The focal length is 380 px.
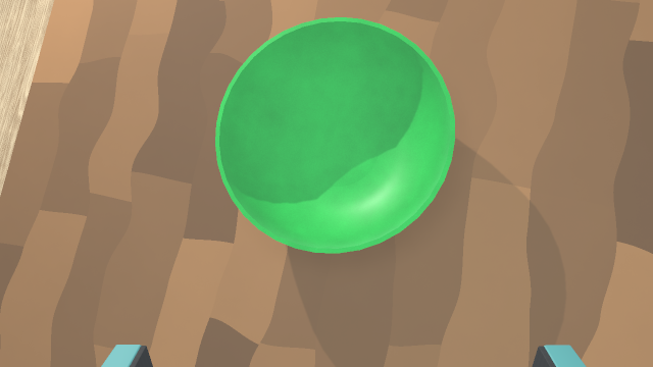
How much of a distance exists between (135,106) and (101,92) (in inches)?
1.48

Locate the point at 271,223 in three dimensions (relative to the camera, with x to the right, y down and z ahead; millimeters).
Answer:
(-38, 28, 265)

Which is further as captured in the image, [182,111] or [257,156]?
[182,111]

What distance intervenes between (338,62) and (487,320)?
216 mm

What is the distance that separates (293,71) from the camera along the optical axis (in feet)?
0.967

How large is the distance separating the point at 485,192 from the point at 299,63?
0.168 meters

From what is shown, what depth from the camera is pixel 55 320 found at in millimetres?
321

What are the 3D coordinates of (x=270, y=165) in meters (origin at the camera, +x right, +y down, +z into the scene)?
(-0.043, -0.014, 0.297)

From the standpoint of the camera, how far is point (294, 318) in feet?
0.950

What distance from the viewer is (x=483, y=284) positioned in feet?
0.891

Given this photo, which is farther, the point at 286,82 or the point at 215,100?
the point at 215,100

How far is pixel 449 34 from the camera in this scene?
300 millimetres

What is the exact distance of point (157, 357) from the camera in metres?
0.303

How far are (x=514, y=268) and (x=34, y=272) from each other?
39.0 cm

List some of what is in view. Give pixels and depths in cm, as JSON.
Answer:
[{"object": "bowl", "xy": [335, 135], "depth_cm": 29.9}]

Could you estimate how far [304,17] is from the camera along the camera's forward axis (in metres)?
0.321

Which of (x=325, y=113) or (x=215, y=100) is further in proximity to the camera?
(x=215, y=100)

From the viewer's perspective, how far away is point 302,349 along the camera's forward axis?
28.6cm
